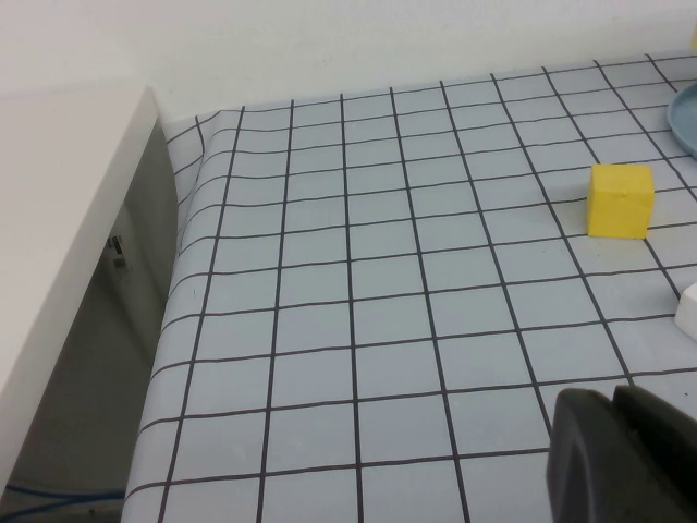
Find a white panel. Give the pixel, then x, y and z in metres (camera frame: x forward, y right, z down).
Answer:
(65,234), at (0.489, -0.209, -0.025)

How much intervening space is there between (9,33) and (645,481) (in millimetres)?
733

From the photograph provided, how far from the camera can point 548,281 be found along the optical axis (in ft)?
1.470

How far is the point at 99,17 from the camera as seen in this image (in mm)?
653

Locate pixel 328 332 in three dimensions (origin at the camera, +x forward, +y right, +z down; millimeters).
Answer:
(433, -15, 42)

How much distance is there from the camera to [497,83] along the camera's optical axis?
688 millimetres

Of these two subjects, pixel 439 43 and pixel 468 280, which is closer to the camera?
pixel 468 280

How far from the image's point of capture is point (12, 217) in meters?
0.515

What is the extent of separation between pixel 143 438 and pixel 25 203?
0.821 ft

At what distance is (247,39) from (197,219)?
8.83 inches

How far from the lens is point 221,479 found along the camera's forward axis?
357 millimetres

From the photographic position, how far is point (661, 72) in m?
0.665

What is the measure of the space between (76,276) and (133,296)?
0.973 ft

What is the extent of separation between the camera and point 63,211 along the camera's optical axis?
20.27 inches

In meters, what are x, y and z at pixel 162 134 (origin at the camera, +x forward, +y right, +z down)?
(0.727, -0.206, -0.146)

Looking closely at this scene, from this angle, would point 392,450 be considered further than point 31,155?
No

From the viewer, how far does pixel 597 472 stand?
8.6cm

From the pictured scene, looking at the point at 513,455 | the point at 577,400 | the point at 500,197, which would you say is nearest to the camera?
the point at 577,400
